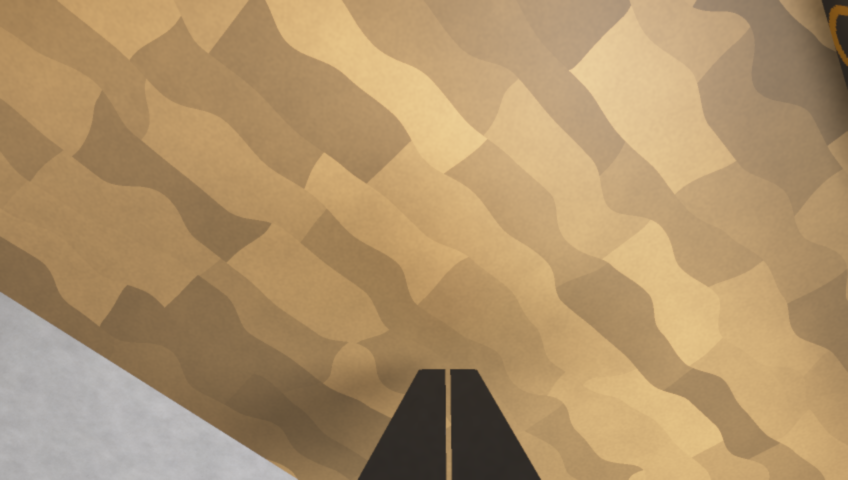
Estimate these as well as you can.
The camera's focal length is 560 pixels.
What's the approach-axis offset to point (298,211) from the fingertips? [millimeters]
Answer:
10 millimeters
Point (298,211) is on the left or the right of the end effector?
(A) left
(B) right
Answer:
A
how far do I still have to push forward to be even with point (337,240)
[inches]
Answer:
0.4 inches
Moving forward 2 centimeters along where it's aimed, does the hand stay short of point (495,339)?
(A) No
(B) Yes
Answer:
A
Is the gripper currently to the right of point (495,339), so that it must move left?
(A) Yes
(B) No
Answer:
B
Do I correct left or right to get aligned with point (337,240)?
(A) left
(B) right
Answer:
A
